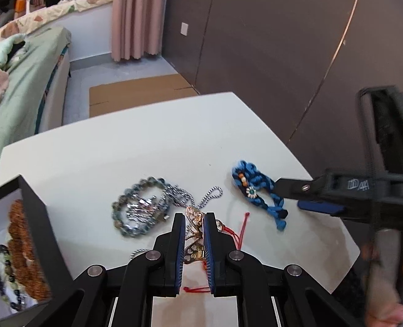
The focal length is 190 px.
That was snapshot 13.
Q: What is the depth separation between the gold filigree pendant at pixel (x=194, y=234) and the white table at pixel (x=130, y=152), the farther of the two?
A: About 10.9 centimetres
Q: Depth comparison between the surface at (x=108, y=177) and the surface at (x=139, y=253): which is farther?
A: The surface at (x=108, y=177)
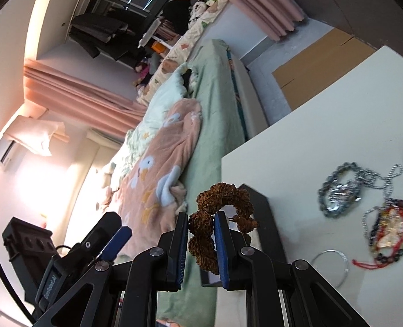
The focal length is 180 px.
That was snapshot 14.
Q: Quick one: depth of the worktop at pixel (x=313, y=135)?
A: About 22.8 centimetres
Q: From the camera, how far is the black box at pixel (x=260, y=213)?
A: About 20.4 centimetres
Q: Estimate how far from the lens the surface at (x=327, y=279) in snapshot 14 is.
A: About 12.7 centimetres
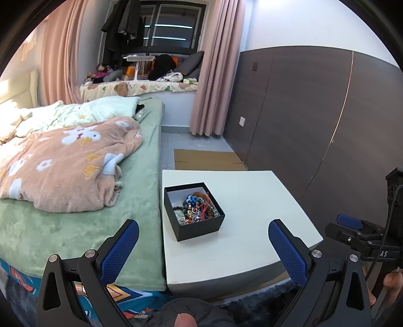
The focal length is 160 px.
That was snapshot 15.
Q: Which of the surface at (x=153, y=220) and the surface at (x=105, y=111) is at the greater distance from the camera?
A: The surface at (x=105, y=111)
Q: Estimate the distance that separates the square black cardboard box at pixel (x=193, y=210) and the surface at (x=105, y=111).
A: About 83.0 centimetres
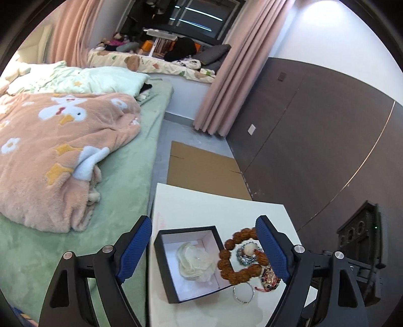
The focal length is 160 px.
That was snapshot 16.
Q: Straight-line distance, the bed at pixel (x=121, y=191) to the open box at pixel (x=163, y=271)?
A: About 19.8 centimetres
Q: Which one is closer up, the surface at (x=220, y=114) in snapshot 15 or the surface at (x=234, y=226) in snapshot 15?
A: The surface at (x=234, y=226) in snapshot 15
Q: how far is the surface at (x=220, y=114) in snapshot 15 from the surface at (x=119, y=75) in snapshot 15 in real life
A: About 163.8 centimetres
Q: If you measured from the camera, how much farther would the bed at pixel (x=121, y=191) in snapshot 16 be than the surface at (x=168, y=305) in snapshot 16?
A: About 13.2 centimetres
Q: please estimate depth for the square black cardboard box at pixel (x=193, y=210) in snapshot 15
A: About 34.7 centimetres
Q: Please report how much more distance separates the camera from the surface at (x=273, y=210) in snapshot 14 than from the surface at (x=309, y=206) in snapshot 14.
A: About 4.4 centimetres
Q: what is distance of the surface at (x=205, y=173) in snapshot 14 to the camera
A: About 44.0 centimetres
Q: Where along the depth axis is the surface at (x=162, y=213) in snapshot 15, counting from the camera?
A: About 37.0 centimetres
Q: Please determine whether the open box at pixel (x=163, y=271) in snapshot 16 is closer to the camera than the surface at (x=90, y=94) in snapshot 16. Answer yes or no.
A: Yes
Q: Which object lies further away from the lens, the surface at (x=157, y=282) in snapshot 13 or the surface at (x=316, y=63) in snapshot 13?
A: The surface at (x=316, y=63) in snapshot 13
